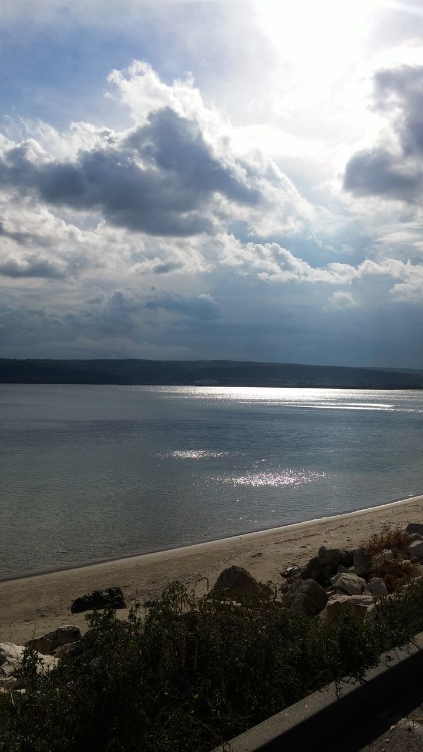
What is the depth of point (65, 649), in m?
5.898
